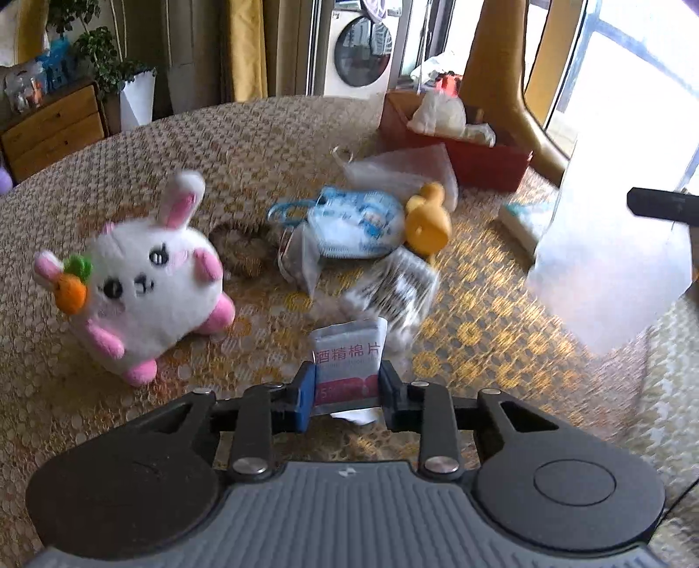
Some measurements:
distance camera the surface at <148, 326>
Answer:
6.3 in
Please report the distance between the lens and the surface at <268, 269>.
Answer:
10.3 in
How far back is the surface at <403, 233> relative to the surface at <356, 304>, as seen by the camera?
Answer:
3.2 in
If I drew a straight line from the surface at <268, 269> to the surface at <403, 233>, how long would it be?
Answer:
5.2 in
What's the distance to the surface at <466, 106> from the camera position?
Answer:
18.4 in
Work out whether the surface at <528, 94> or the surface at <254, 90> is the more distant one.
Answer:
The surface at <254, 90>
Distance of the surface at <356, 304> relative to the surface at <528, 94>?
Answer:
38.7 in
